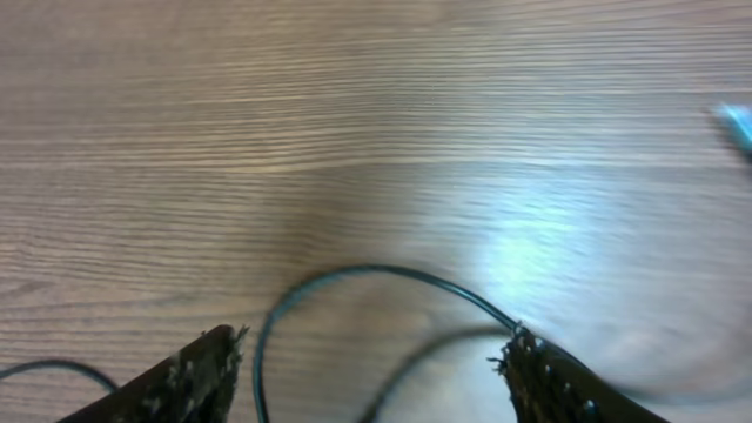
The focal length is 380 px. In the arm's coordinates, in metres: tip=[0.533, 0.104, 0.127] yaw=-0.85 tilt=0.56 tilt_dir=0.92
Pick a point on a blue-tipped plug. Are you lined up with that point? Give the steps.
Blue-tipped plug: at (734, 115)
Where the gripper would land: (402, 290)
Error right in the picture ≈ 0.183 m
Error up in the picture ≈ 0.099 m
Picture right, in the arm's axes = (cos(yaw), sin(yaw)) = (cos(-0.85), sin(-0.85)) = (0.660, -0.751)
Picture up, in the arm's axes = (-sin(yaw), cos(yaw)) = (0.751, 0.660)
Move = error right × picture right + error up × picture up = 0.183 × (0.660, -0.751) + 0.099 × (0.751, 0.660) = (0.195, -0.072) m
Goal = tip + move = (0.533, 0.104) + (0.195, -0.072) = (0.728, 0.032) m
Distance to move = √(0.195² + (-0.072)²) = 0.208 m
Lined up (within 0.02 m)? 0.208 ≥ 0.02, so no
